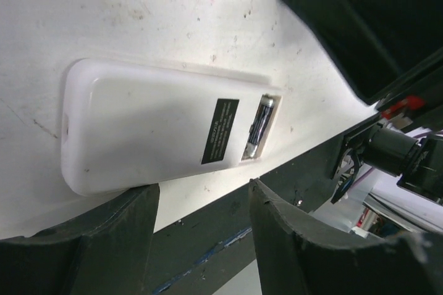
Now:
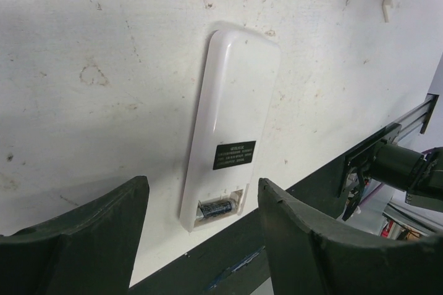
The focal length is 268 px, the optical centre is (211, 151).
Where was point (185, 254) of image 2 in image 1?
[179, 221]
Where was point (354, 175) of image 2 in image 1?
[349, 157]
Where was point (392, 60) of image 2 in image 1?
hidden
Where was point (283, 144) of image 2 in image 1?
[292, 108]
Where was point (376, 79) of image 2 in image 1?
hidden
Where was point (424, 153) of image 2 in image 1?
[418, 138]
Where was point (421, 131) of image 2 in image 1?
hidden
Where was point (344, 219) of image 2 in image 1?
[332, 202]
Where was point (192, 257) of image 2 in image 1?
[186, 225]
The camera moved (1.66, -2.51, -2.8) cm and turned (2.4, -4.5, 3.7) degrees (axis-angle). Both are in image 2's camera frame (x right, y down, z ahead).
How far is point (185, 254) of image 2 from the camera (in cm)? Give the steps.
Same point in image 1: (179, 221)
Lens distortion: small
With the camera's turn undone = (179, 221) rotated by (-2.4, 4.5, -3.7) degrees = (205, 234)
Disparity in x = 205 - 185 = 20 px
Pixels from centre = 205 - 211 = -6 px
Depth = (focal length × move right - pixels from centre × move ahead) / disparity = (268 × 1.66 - (-6) × (-2.8)) / 20 = (444.88 - 16.8) / 20 = 428.08 / 20 = 21.4 cm
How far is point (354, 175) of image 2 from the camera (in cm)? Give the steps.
Same point in image 1: (349, 157)
Lens distortion: small
With the camera's turn undone = (349, 157) rotated by (-2.4, 4.5, -3.7) degrees = (377, 159)
Disparity in x = 377 - 354 = 23 px
Pixels from centre = 377 - 211 = 166 px
Depth = (focal length × move right - pixels from centre × move ahead) / disparity = (268 × 1.66 - 166 × (-2.8)) / 23 = (444.88 - (-464.8)) / 23 = 909.68 / 23 = 39.6 cm
